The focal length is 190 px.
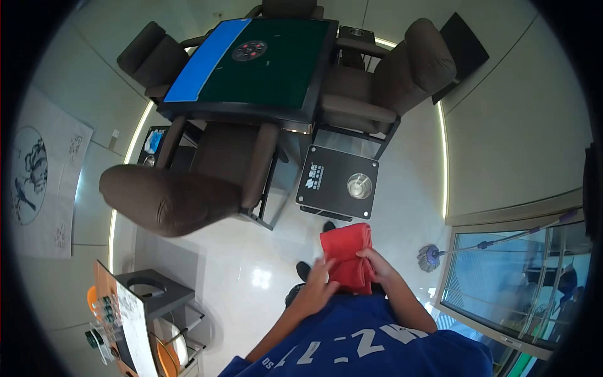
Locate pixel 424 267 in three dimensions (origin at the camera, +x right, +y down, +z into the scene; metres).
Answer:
(1.082, 0.686, 1.410)

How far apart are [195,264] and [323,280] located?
1.496m

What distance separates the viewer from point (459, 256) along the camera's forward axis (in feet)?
4.594

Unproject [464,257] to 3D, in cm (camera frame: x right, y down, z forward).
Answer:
(171.4, 70.0, 144.4)

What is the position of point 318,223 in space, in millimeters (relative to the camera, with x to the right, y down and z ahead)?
(98, 232, 1406)

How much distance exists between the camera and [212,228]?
137.3 cm

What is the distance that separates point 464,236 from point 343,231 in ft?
6.075

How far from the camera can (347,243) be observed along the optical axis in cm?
47.5

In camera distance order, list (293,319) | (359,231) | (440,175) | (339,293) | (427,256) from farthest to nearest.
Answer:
(440,175) > (427,256) > (339,293) > (359,231) > (293,319)

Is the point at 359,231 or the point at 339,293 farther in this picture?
the point at 339,293

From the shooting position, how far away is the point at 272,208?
1.495 meters

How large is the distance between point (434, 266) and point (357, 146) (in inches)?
52.06

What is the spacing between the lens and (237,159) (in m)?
1.153

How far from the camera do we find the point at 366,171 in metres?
1.006

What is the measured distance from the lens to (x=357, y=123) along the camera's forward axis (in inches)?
43.86

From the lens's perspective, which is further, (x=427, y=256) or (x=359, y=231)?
(x=427, y=256)

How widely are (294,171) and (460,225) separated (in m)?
1.739

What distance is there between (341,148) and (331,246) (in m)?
1.148

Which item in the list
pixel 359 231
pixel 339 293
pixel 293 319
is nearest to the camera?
pixel 293 319

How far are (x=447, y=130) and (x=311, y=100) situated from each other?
174.9 centimetres

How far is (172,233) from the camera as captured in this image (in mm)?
410

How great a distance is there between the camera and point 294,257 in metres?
1.400

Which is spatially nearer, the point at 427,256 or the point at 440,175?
the point at 427,256
